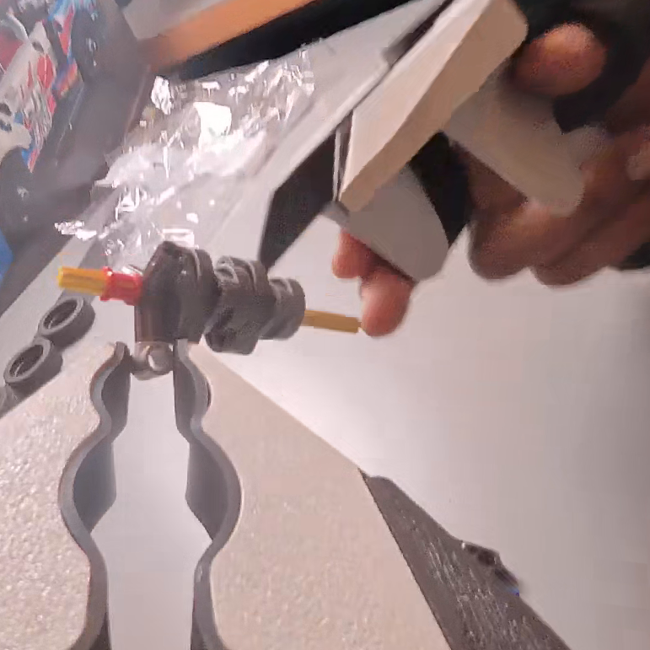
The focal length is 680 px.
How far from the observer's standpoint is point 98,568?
0.073 metres

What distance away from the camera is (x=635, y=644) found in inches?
8.28

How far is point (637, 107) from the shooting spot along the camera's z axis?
0.855ft

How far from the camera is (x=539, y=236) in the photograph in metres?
0.252

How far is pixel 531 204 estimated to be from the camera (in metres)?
0.250

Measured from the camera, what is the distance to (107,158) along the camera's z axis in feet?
2.047

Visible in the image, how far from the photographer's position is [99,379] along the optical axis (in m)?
0.112

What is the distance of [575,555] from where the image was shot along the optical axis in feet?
0.772

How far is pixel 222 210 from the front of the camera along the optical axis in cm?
50.5
